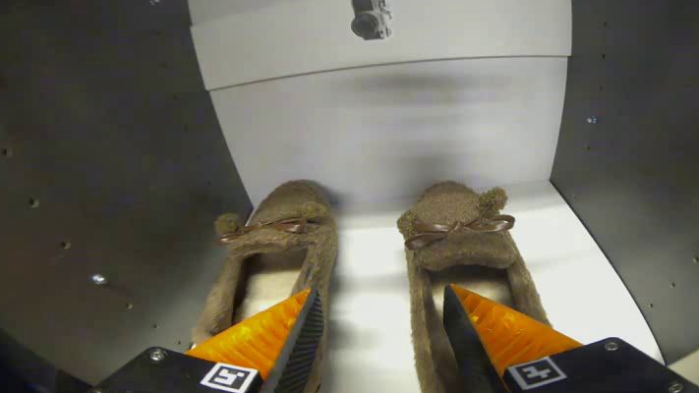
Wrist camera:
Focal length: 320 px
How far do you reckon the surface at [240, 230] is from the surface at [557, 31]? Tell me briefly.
Going straight from the surface at [240, 230] to the surface at [557, 31] covers 32.3 cm.
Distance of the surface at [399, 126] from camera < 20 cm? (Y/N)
N
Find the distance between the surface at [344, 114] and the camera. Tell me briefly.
Looking through the camera, the surface at [344, 114] is about 27.1 cm away.
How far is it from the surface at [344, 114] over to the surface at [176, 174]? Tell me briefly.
The 3D distance between the surface at [344, 114] and the surface at [176, 174] comes to 15.2 cm.
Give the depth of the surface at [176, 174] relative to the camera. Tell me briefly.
In this image, the depth of the surface at [176, 174] is roughly 22.5 cm.
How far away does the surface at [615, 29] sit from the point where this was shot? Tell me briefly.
The camera sees the surface at [615, 29] at a depth of 13.7 cm.
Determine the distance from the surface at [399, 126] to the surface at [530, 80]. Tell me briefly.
The surface at [399, 126] and the surface at [530, 80] are 12.9 cm apart.
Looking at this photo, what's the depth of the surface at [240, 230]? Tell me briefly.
The estimated depth of the surface at [240, 230] from the camera is 23.2 cm.
